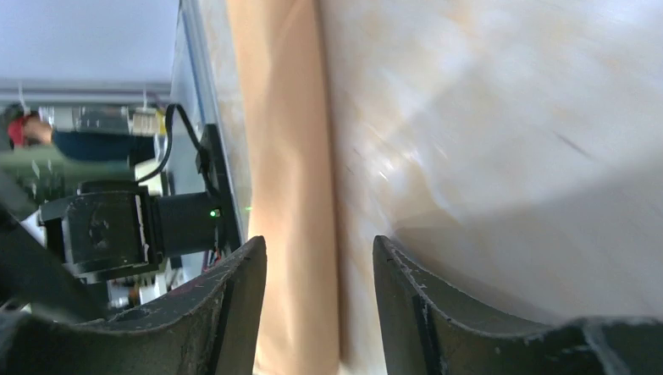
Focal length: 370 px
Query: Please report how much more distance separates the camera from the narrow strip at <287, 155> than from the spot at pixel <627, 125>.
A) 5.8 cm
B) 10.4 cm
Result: B)
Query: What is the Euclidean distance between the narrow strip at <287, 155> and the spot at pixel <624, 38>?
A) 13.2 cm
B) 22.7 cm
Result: A)
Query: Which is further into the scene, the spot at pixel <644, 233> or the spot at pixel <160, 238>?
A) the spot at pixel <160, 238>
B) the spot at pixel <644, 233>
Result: A)
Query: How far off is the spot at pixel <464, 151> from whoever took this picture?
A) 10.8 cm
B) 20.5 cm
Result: A)
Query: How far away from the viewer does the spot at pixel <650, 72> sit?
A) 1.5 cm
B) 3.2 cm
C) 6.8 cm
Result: C)
